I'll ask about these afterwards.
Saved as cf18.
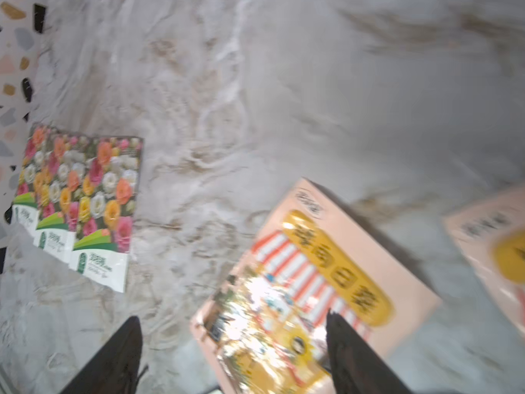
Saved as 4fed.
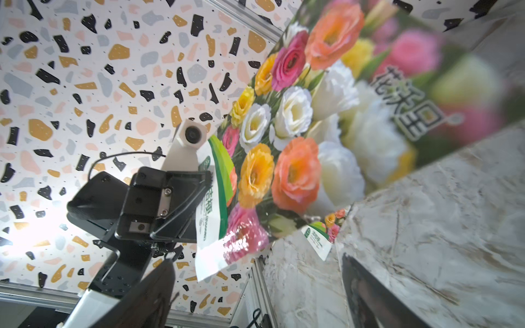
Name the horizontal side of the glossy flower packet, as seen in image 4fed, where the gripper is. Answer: left
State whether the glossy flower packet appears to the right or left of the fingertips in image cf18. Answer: left
